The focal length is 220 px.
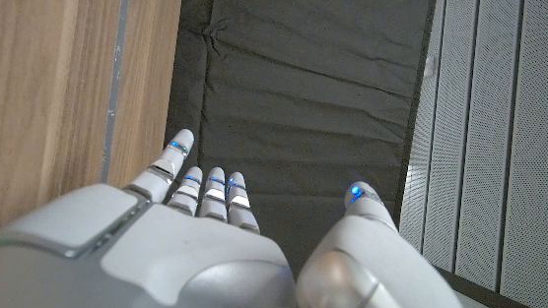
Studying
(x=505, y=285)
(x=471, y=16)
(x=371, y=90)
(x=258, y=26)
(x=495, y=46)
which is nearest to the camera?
(x=258, y=26)

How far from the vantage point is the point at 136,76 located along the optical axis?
281 millimetres

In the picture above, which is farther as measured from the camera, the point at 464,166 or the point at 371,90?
the point at 464,166

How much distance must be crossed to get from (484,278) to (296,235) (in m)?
1.170

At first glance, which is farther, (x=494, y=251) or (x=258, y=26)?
(x=494, y=251)

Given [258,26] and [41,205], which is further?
[258,26]

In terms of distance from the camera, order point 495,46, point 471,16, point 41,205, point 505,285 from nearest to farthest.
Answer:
point 41,205 → point 505,285 → point 495,46 → point 471,16

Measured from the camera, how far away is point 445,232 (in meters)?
1.399

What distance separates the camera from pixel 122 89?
24.4 centimetres

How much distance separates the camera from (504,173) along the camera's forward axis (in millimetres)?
1189

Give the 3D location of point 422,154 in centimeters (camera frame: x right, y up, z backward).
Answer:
(101.0, -1.2, -159.9)

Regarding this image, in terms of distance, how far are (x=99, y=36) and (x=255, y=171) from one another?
0.500m

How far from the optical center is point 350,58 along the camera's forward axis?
781mm

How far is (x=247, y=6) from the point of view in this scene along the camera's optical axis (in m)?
0.646

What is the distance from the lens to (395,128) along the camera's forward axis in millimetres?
852

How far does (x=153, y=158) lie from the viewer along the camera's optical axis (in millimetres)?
397

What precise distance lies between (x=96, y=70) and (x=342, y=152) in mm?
710

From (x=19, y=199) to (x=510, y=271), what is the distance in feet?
5.527

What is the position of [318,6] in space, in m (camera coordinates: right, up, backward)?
(0.140, 0.438, -0.740)

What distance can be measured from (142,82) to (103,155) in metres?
0.131

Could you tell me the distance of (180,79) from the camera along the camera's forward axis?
0.565 meters

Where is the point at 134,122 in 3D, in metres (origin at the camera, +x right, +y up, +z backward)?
(-0.195, 0.040, -0.290)

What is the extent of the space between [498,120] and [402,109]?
2.549ft
